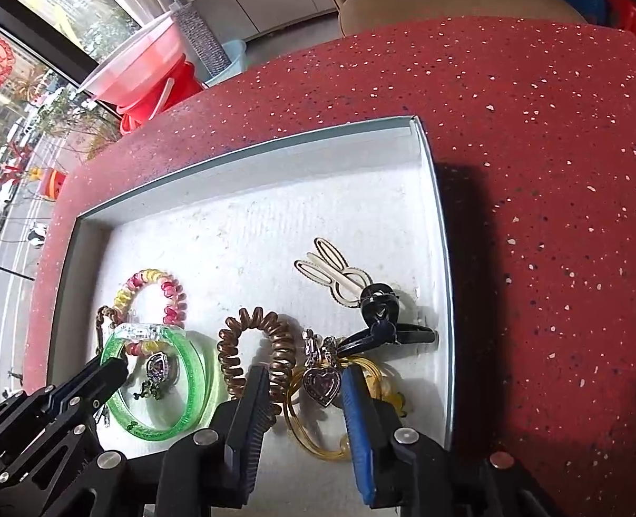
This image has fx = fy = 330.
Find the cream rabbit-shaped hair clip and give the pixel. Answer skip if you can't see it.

(x=333, y=267)

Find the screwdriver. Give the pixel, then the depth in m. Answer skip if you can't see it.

skip

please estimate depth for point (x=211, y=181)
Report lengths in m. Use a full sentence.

Measured from the camera, point (x=211, y=181) is 0.200 meters away.

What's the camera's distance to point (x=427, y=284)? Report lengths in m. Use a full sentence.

The z-distance from the camera to point (x=427, y=284) is 0.147 meters.

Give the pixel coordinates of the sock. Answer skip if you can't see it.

skip

